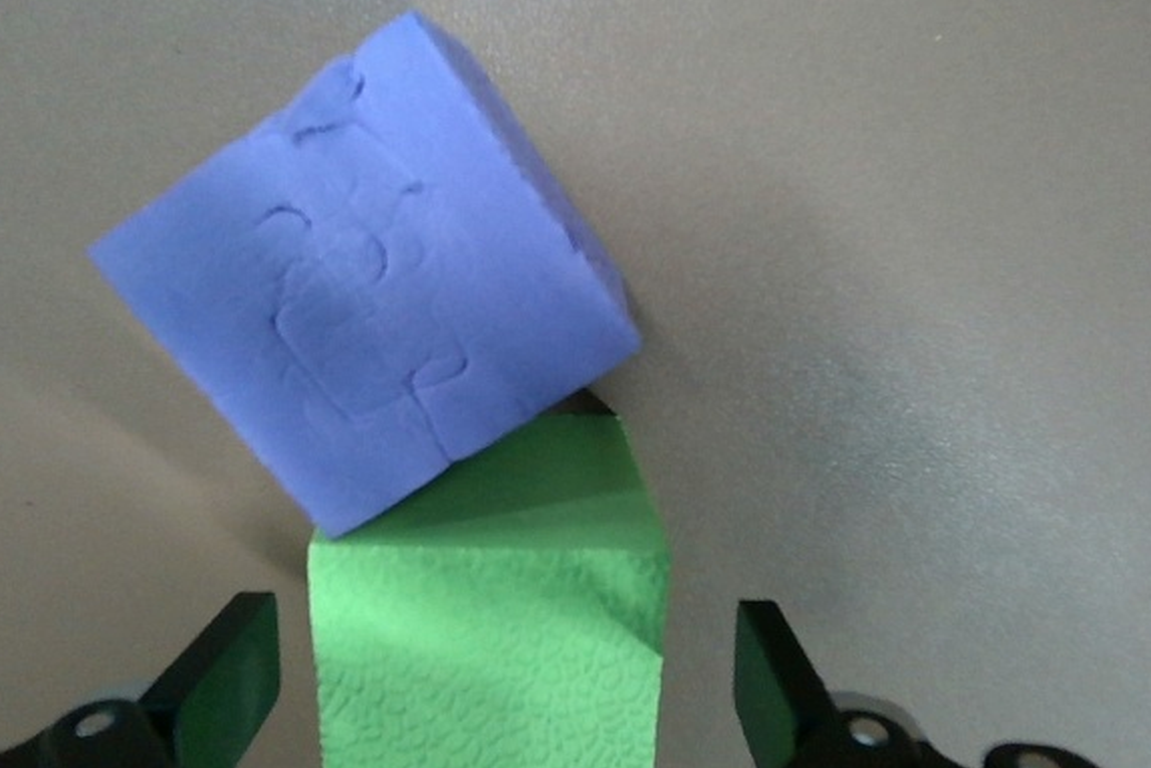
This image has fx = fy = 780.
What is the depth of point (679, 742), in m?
0.213
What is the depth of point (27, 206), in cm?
17.0
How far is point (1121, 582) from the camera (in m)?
0.200
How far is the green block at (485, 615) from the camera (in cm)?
13.3
